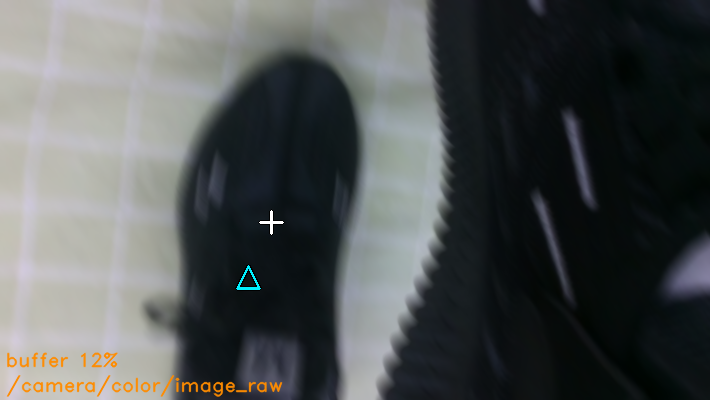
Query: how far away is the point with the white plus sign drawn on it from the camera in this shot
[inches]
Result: 10.1
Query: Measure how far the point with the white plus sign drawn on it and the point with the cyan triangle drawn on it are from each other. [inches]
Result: 1.2
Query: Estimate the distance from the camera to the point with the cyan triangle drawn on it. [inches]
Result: 9.5
